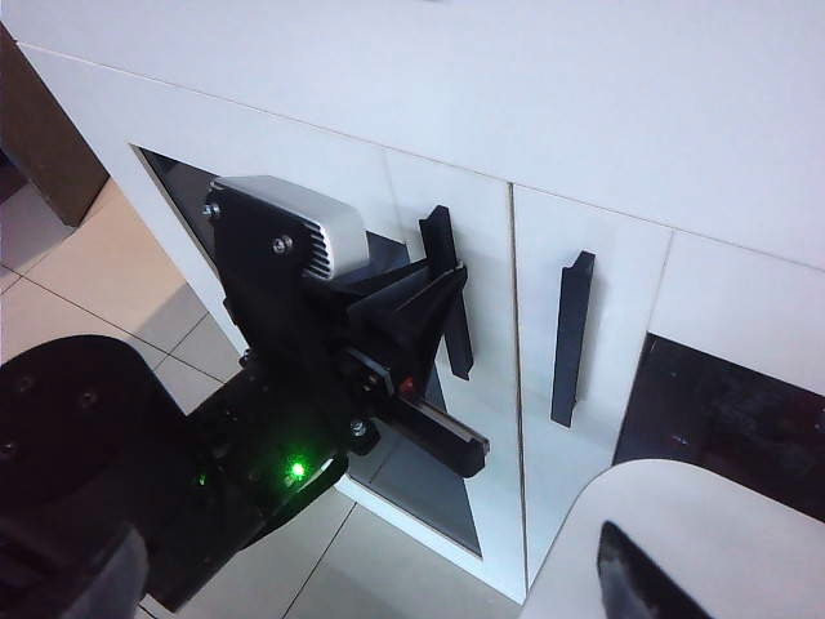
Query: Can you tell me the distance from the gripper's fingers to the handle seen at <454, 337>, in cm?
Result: I estimate 27.7 cm.
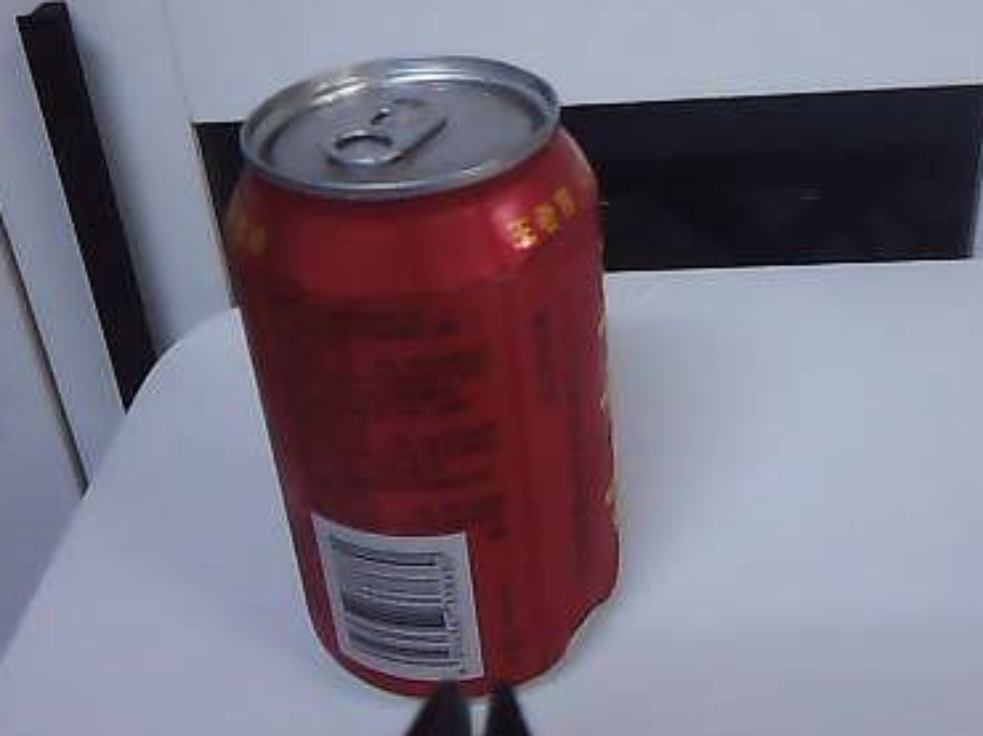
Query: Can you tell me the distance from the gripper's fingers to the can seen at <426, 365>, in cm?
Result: I estimate 9.9 cm.
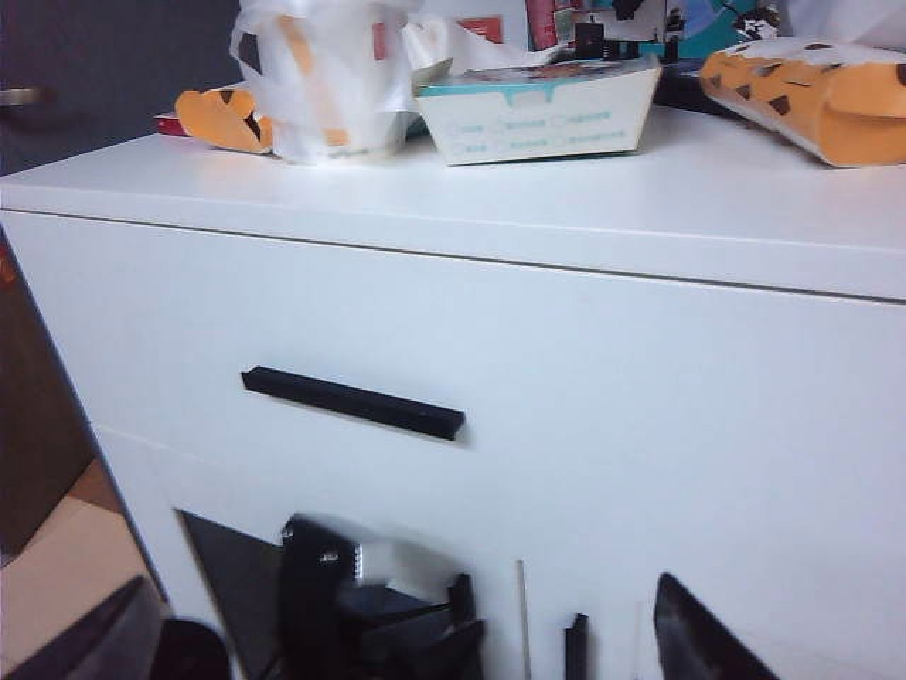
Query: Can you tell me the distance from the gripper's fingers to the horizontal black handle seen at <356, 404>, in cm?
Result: I estimate 26.7 cm.
